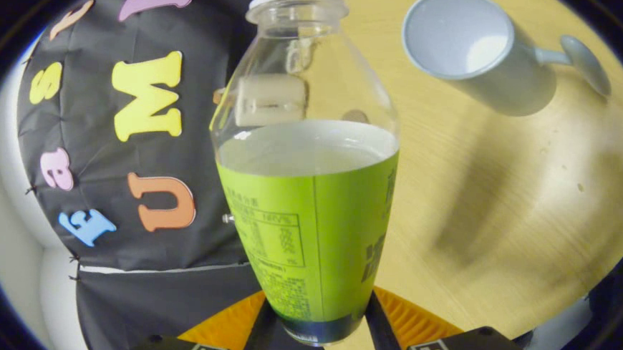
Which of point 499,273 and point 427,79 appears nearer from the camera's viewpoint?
point 499,273

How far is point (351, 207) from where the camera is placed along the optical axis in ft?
0.212

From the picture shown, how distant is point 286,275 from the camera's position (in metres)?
0.076

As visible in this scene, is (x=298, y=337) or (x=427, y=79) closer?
(x=298, y=337)

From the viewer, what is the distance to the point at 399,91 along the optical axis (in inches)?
10.24

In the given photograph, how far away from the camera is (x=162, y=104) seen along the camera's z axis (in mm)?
647

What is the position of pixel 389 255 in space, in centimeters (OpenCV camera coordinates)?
(10.9, 12.8, 29.3)

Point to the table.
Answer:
(501, 220)

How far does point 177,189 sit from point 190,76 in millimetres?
511

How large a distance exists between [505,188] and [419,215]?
4.63 inches

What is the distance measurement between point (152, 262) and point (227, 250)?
47.0 cm

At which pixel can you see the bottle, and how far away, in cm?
(309,220), 6.4 cm

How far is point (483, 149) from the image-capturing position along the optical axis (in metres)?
0.165

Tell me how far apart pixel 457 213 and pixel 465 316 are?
133 millimetres

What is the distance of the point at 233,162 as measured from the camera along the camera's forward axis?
0.063m

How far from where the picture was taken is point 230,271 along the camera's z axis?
3.224ft

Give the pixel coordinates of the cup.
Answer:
[465, 49]

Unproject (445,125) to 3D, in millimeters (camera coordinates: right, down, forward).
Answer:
(136, -62, 205)

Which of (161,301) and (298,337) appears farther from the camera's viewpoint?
(161,301)

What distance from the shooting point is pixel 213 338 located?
0.228 feet
